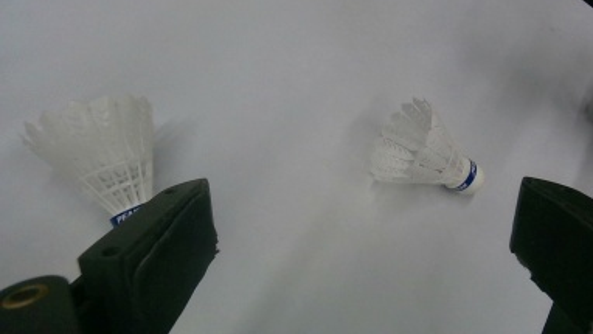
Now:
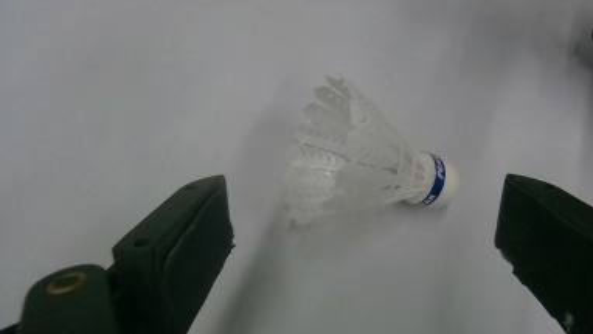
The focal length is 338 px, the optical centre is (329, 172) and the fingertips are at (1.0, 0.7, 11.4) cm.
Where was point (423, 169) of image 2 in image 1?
[462, 166]
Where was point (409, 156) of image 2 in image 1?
[456, 154]
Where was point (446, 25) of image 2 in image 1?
[491, 75]
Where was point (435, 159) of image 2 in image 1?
[471, 162]
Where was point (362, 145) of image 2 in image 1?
[425, 146]
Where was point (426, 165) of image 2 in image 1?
[465, 164]
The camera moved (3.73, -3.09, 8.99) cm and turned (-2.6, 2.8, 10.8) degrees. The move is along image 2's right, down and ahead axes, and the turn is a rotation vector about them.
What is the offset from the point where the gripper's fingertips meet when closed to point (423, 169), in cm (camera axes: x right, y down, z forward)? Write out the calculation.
Match in image 1: (462, 166)
Lens distortion: small
With the camera's turn undone = (462, 166) rotated by (2.6, -2.8, -10.8) degrees = (439, 128)
Disparity in y = 128 - 169 = -41 px
Pixels from centre = 128 - 172 = -44 px
Depth = (focal length * move down - pixels from centre * move ahead) / disparity = (338 * (-3.09) - (-44) * 8.99) / (-41) = (-1044.42 - (-395.56)) / (-41) = -648.86 / (-41) = 15.8 cm
Right of the camera = (x - centre x) * depth / focal length = (423 - 329) * 15.8 / 338 = 4.4 cm
Down from the camera = (y - centre y) * depth / focal length = (169 - 172) * 15.8 / 338 = -0.1 cm
From the fingertips = (right, down, depth) - fingertips = (4.4, -0.1, 15.8) - (1.0, 0.7, 11.4) = (3.4, -0.8, 4.4) cm
Between the fingers? no
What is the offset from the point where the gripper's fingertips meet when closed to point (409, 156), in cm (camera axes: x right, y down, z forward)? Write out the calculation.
Match in image 1: (456, 154)
Lens distortion: small
With the camera's turn undone = (456, 154) rotated by (2.6, -2.8, -10.8) degrees = (431, 117)
Disparity in y = 117 - 156 = -39 px
Pixels from centre = 117 - 172 = -55 px
Depth = (focal length * move down - pixels from centre * move ahead) / disparity = (338 * (-3.09) - (-55) * 8.99) / (-39) = (-1044.42 - (-494.45)) / (-39) = -549.97 / (-39) = 14.1 cm
Right of the camera = (x - centre x) * depth / focal length = (409 - 329) * 14.1 / 338 = 3.3 cm
Down from the camera = (y - centre y) * depth / focal length = (156 - 172) * 14.1 / 338 = -0.7 cm
From the fingertips = (right, down, depth) - fingertips = (3.3, -0.7, 14.1) - (1.0, 0.7, 11.4) = (2.3, -1.4, 2.7) cm
Between the fingers? no
